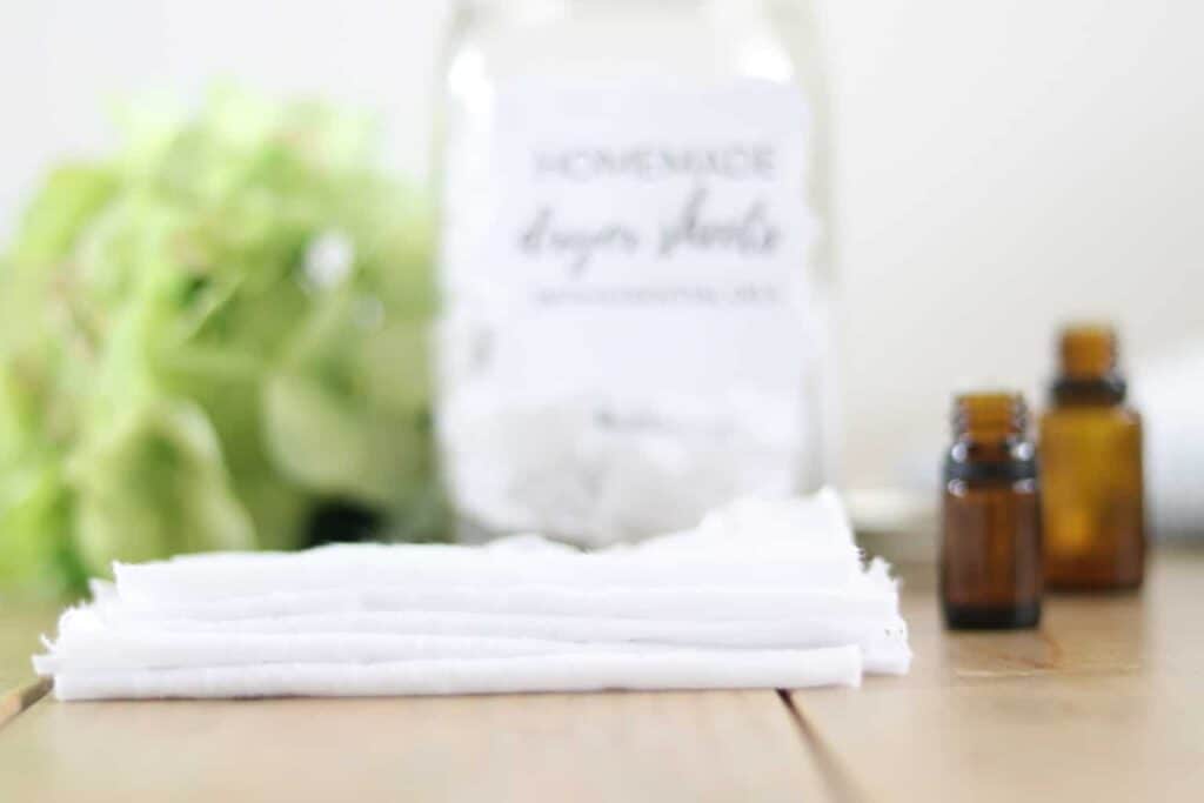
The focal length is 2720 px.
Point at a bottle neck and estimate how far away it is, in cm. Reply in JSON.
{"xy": [991, 439], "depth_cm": 57.9}
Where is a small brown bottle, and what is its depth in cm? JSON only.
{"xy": [1091, 470], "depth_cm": 66.1}
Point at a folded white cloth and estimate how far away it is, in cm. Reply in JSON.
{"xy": [499, 613], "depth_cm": 51.8}
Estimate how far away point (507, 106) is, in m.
0.685
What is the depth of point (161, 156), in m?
0.747
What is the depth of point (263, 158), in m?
0.762
